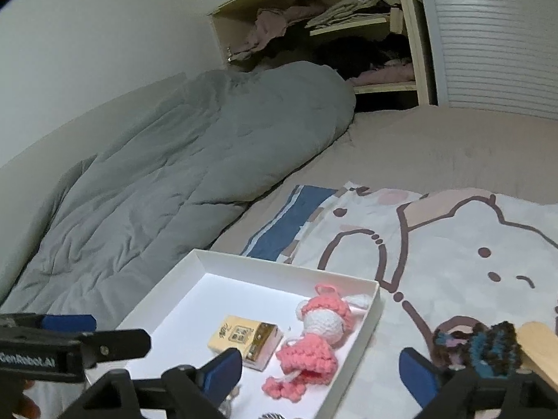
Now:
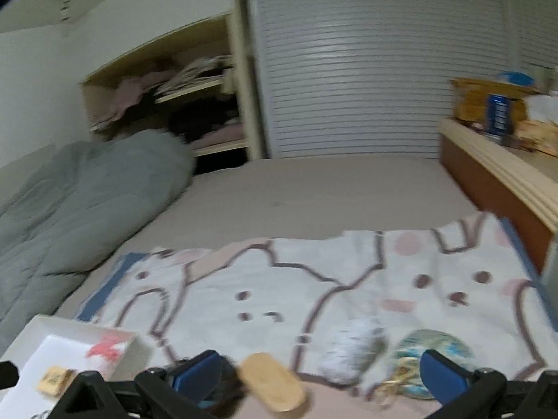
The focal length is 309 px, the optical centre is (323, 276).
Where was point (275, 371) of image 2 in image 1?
[557, 345]
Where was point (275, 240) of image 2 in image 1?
[496, 196]
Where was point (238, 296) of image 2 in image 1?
[480, 252]
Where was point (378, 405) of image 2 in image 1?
out of view
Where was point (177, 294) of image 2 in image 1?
[400, 240]
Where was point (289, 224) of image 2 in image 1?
[497, 179]
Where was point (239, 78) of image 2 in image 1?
[406, 18]
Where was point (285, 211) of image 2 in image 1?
[485, 164]
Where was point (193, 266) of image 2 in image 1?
[407, 209]
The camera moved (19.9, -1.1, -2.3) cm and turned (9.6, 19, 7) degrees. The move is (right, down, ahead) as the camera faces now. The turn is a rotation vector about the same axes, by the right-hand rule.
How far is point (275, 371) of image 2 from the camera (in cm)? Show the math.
Match in image 1: (557, 345)
Lens distortion: too large to triangulate
Depth by eye ≈ 30.6 cm
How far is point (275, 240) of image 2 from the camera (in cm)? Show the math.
Match in image 1: (496, 196)
Lens distortion: too large to triangulate
Depth by eye ≈ 54.7 cm
